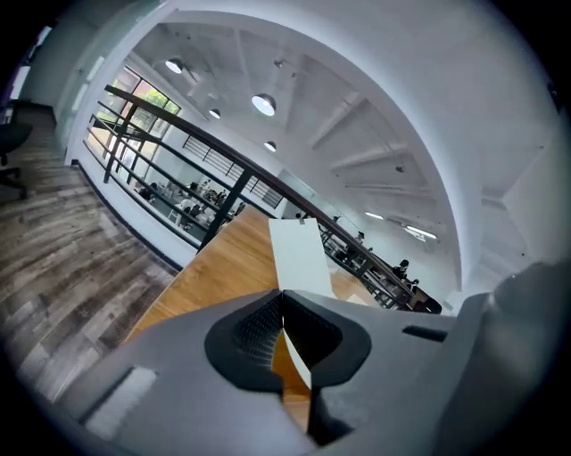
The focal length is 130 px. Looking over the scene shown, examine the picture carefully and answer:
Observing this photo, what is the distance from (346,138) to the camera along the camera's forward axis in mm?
3604

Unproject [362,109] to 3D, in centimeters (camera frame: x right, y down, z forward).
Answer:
(184.2, -267.5, 226.9)

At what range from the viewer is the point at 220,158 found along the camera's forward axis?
5671mm

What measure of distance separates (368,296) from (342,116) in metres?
4.16

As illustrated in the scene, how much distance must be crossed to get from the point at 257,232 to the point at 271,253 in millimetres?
108

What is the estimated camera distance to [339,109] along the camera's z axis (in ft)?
8.87

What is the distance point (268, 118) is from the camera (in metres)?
4.74

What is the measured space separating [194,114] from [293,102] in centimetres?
481.6

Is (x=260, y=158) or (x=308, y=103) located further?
(x=260, y=158)

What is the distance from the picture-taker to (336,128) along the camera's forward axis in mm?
3479

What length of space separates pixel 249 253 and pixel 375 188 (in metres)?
5.79

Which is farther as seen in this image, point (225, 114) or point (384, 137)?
point (225, 114)

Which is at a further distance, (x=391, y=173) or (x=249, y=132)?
(x=249, y=132)

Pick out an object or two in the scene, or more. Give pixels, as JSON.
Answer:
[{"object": "cover", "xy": [299, 258]}]

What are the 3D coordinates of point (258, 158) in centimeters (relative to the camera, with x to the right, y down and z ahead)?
(-110.4, -300.5, 560.1)

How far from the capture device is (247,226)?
0.47 meters

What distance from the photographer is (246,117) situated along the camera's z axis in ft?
15.44

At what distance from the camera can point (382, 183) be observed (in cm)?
416.4
